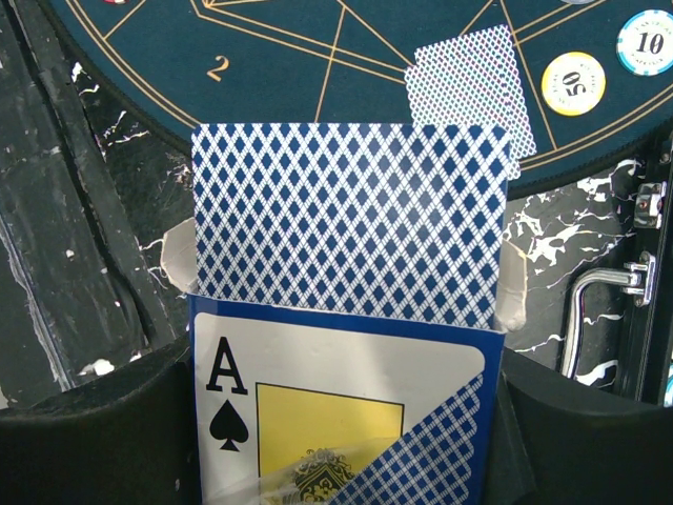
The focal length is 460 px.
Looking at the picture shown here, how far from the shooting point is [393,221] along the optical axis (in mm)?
85

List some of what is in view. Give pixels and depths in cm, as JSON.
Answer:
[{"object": "card box", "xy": [346, 410], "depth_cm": 9.0}, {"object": "face-down card", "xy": [470, 84], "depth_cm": 30.1}]

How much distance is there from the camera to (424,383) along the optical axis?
0.09 m

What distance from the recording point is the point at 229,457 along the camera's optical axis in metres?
0.10

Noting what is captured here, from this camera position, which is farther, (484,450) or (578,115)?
(578,115)

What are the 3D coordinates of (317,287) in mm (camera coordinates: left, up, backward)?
(4, -7, -89)

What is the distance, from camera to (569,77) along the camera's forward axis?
29.5cm

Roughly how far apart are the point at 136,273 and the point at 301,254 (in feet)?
0.96

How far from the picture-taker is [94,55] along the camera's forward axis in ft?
1.06

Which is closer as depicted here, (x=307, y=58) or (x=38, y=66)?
(x=307, y=58)

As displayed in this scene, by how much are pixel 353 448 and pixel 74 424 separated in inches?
2.08

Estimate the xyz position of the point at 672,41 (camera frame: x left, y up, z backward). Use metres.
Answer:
(-0.214, 0.134, -0.287)

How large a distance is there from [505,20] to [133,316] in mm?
336

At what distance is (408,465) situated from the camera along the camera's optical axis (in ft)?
0.29

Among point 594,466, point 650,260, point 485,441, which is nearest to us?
point 594,466

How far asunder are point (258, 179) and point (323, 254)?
2.0cm

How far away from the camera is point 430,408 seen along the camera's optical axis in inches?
3.37

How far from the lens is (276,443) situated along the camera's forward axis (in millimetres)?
95
